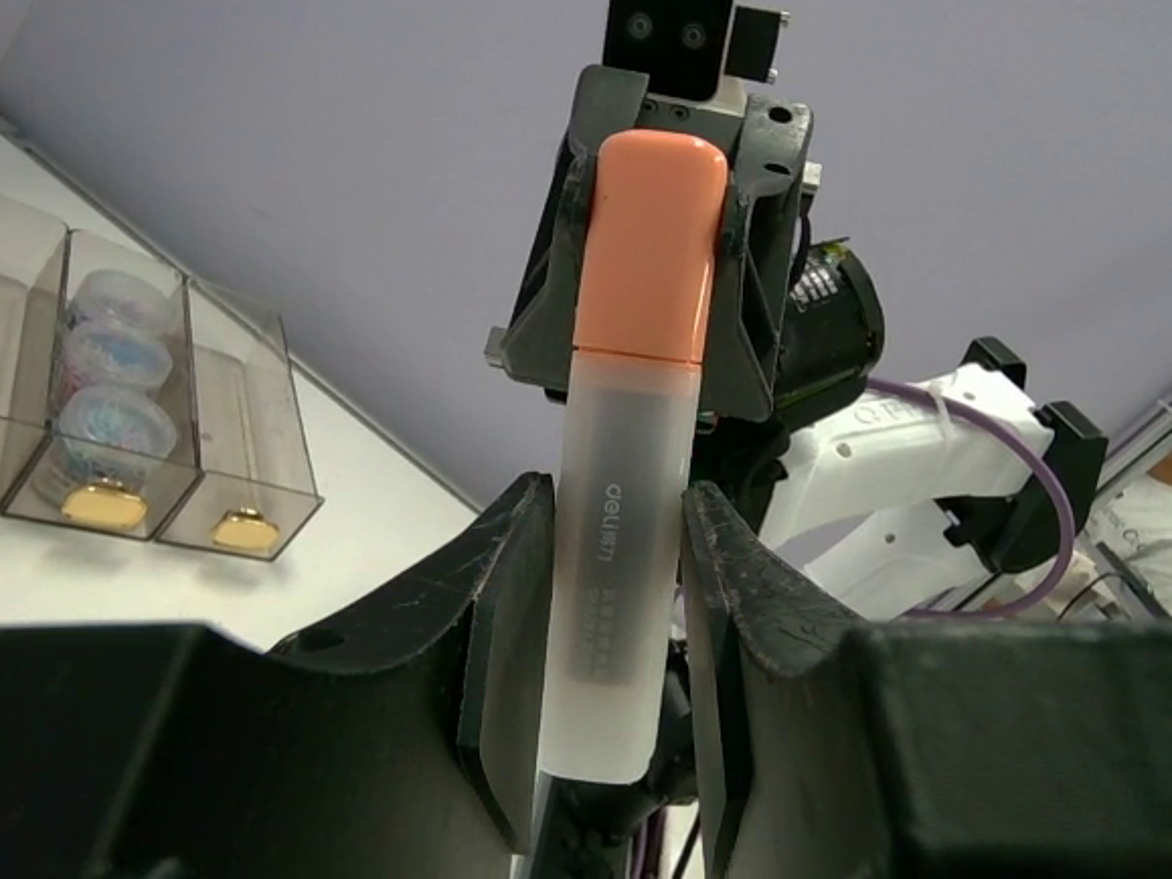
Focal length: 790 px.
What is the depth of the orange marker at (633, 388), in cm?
15.0
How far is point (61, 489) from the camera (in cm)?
43.2
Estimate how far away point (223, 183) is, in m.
0.740
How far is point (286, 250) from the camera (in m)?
0.755
